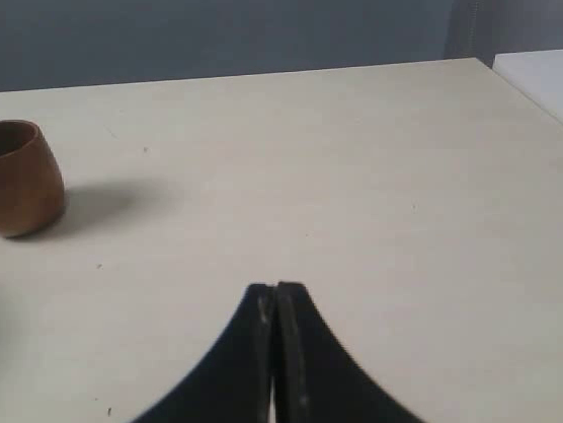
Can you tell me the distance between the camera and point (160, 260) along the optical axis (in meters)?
0.383

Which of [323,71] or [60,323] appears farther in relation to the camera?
[323,71]

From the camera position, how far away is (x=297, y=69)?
0.916 metres

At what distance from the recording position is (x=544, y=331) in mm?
322

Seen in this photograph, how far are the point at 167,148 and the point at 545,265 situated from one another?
359 mm

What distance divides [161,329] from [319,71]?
1.468 ft

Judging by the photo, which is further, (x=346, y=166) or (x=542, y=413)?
(x=346, y=166)

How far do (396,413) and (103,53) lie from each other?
35.41 inches

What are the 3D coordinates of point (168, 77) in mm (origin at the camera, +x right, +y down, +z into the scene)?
(-203, -241, 890)

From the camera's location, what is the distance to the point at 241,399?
0.072 metres

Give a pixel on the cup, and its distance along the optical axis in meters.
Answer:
(6, 179), 0.364 meters

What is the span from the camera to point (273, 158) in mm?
494

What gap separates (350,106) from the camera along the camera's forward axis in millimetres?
582

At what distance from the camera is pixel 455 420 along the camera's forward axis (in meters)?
0.277

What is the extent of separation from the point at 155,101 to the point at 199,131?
10.1cm

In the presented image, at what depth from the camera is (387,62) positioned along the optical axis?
0.940 metres

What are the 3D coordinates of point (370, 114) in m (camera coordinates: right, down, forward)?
(0.101, -0.111, 0.564)

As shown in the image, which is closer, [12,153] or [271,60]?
[12,153]
